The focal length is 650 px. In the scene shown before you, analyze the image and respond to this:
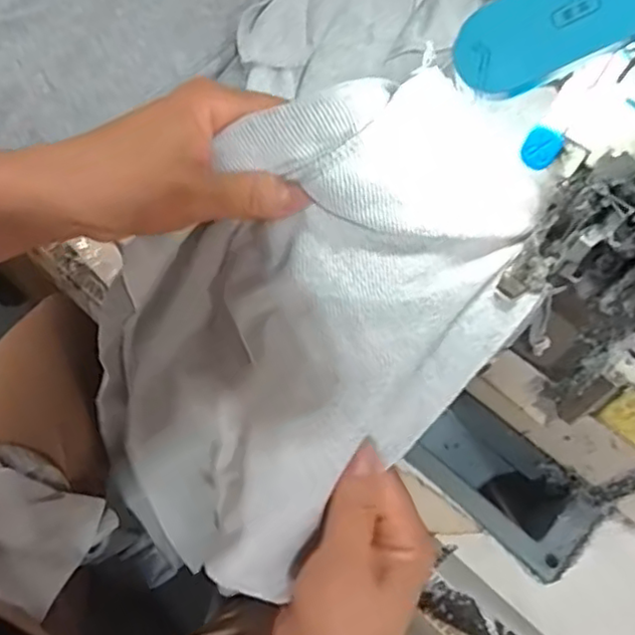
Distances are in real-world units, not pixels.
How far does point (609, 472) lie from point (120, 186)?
28.2 cm

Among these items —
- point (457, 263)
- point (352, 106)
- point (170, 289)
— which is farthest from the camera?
point (170, 289)

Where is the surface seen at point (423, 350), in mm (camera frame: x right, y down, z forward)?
(47, 15, 303)

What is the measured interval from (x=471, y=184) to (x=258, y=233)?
10.1 centimetres

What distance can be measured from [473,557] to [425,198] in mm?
200

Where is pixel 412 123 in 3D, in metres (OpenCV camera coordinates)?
(0.041, -0.086, 0.296)

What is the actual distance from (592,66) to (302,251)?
0.133 meters

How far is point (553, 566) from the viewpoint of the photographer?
1.194ft

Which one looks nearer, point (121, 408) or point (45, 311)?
point (121, 408)

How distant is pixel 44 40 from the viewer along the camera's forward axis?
1.526 feet

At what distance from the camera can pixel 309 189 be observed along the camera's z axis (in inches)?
11.62

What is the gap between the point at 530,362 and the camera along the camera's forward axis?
0.360m

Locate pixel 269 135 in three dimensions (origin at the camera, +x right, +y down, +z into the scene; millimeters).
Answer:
(-22, -80, 287)

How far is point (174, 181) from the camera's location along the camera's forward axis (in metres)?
0.273

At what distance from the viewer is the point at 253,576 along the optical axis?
311 mm

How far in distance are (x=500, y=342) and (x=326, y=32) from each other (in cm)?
25.9

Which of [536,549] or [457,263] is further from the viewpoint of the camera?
[536,549]

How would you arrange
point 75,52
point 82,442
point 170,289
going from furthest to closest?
point 82,442
point 75,52
point 170,289

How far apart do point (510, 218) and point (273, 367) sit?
132mm

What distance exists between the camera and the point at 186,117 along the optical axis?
0.275 metres

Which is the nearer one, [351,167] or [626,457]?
[351,167]

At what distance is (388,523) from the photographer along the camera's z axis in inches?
12.01

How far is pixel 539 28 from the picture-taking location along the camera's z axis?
0.228 meters
